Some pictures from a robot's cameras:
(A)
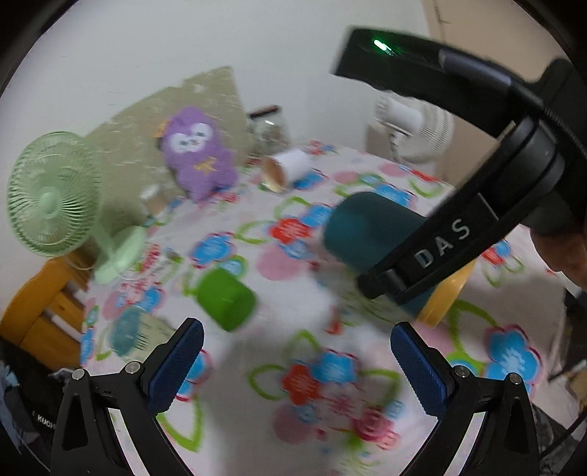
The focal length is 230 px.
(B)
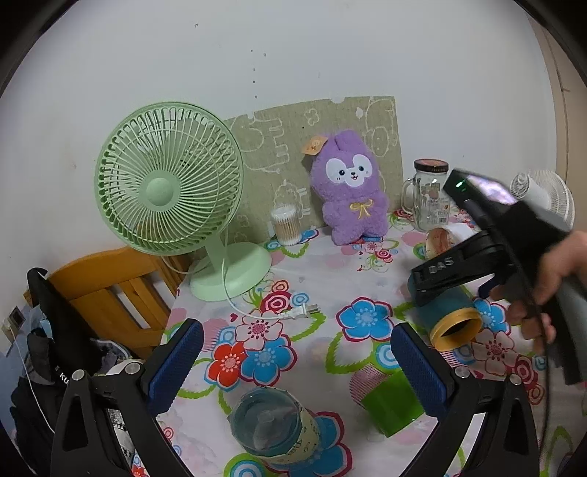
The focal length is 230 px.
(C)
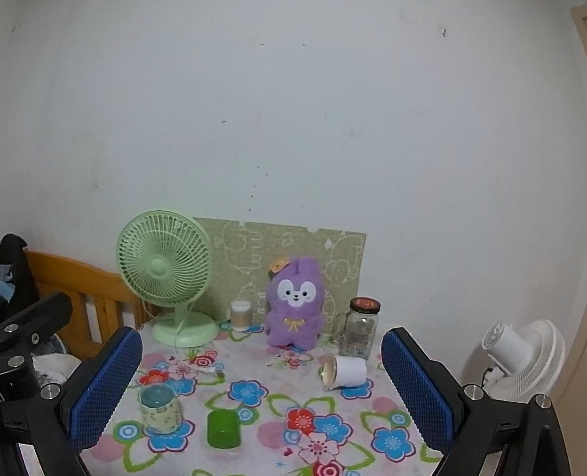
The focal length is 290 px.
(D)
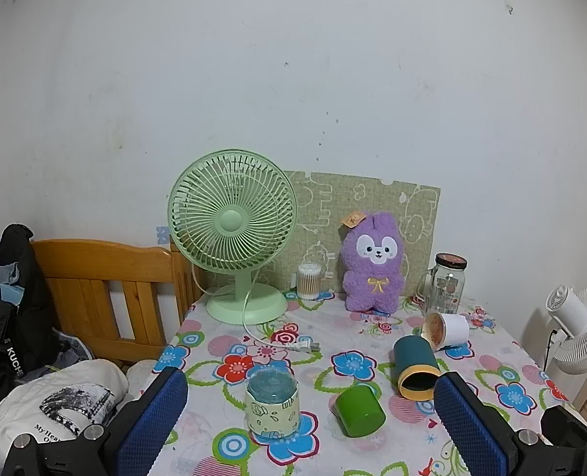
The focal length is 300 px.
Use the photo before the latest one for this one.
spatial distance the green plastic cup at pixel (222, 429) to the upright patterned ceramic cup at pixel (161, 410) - 9.4 centimeters
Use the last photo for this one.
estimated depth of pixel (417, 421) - 31.2 centimeters
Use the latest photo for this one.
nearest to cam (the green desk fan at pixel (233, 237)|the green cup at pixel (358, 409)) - the green cup
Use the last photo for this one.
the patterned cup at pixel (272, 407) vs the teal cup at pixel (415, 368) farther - the teal cup
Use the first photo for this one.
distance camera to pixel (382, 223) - 13.8 centimeters
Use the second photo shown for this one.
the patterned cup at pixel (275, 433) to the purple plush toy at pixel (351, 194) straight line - 37.5 centimeters
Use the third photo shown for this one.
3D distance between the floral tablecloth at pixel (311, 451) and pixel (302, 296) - 37.3 centimeters
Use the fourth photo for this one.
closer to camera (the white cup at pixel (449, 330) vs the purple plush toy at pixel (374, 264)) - the white cup
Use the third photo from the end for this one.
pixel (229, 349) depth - 28.2 centimeters
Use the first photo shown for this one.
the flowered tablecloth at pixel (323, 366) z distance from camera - 18.0 centimeters
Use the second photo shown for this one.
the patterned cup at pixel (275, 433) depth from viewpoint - 12.4 centimeters
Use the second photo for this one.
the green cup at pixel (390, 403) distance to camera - 14.2 centimeters
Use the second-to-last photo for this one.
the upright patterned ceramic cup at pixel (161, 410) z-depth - 33.5 centimeters
